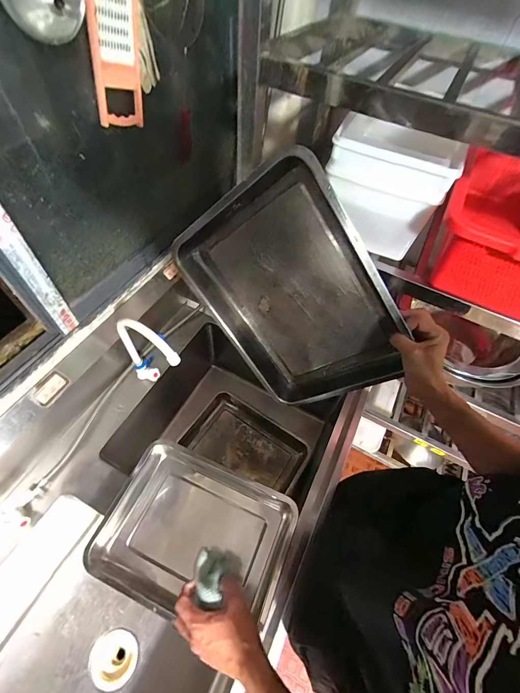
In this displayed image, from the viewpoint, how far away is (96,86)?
55.0 centimetres

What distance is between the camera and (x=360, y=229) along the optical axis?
2.130 feet

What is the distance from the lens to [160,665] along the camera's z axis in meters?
0.77

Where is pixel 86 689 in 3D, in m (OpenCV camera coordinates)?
(-0.411, 0.812, 0.722)

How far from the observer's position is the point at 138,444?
2.772 feet

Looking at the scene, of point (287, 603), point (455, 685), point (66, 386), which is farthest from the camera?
point (66, 386)

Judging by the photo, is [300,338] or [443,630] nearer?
[443,630]

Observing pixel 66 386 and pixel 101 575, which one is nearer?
pixel 101 575

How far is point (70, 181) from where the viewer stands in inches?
23.66

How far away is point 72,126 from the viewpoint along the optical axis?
56.1 cm

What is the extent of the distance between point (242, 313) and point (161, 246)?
434 mm

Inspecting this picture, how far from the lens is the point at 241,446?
1038 millimetres

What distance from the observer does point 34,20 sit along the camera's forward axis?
43.2 centimetres

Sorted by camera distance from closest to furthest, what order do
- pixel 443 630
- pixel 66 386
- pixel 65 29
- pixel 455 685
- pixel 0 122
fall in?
1. pixel 455 685
2. pixel 443 630
3. pixel 65 29
4. pixel 0 122
5. pixel 66 386

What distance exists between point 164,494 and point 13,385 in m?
0.40

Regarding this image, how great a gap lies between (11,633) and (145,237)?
3.481ft

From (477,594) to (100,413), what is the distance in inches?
32.35

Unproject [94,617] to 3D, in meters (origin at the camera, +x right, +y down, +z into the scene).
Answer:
(-0.432, 0.706, 0.794)

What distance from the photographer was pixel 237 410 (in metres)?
1.09

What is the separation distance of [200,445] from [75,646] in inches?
22.07

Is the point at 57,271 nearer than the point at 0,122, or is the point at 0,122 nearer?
the point at 0,122

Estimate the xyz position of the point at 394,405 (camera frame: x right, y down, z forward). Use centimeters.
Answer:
(55.3, 24.2, 125.7)

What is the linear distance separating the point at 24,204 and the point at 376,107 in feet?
2.04
